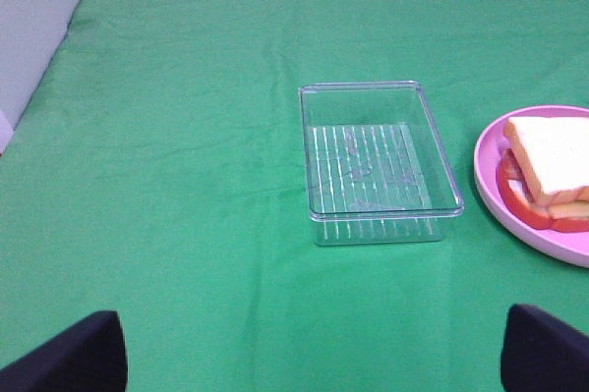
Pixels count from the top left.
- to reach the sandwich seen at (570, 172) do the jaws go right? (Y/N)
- Y
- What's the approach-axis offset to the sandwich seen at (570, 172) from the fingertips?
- About 322 mm
